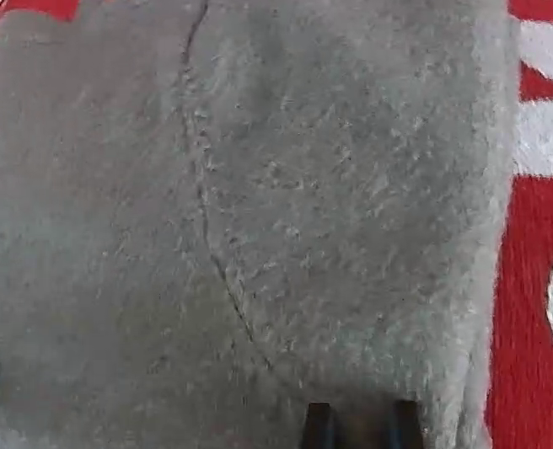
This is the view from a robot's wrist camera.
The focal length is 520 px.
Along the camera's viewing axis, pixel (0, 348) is 6.5 inches out.
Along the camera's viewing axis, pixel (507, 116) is 4.8 inches out.
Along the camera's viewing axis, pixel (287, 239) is 5.0 inches out.
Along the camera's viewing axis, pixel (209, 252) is 5.3 inches out.
